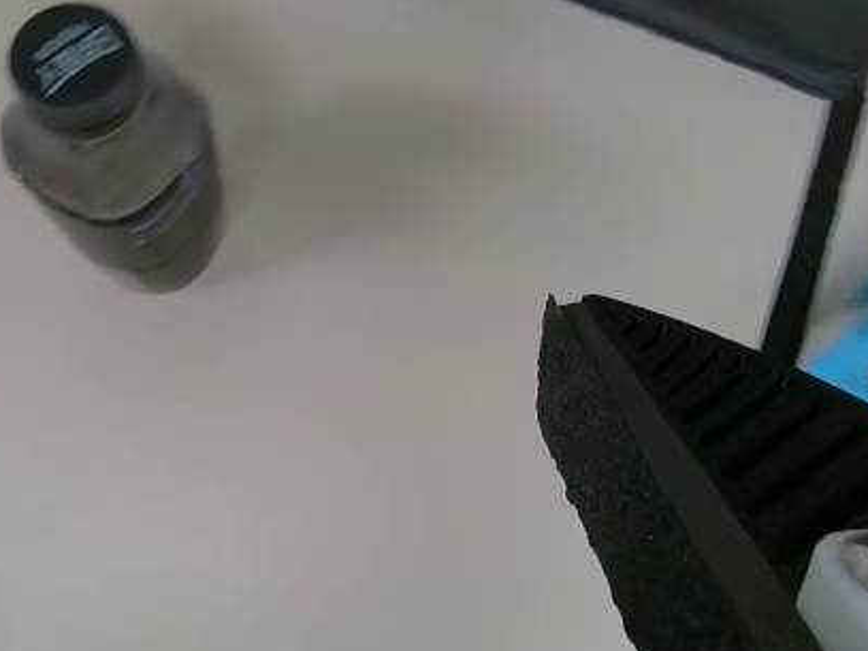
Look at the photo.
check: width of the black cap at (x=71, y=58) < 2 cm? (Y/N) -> N
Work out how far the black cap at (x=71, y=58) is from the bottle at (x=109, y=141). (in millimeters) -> 29 mm
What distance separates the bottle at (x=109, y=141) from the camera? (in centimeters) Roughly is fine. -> 27 cm
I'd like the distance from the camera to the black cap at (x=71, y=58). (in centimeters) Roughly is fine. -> 25 cm
